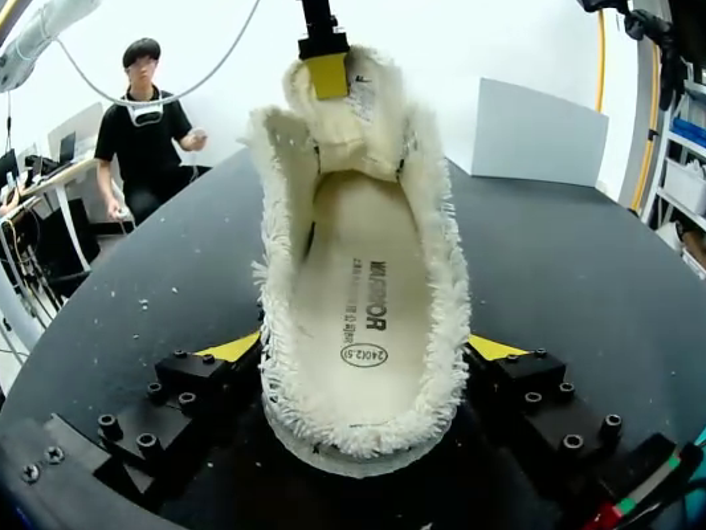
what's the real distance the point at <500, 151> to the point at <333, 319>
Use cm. approx. 35.2 centimeters
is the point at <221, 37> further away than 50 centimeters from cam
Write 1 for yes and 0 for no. 1
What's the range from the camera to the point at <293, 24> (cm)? approx. 104.2 centimeters
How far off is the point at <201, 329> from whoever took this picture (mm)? approx. 135 millimeters
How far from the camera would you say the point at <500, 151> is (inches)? approx. 12.9 inches
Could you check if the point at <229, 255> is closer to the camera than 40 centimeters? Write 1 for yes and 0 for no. 1
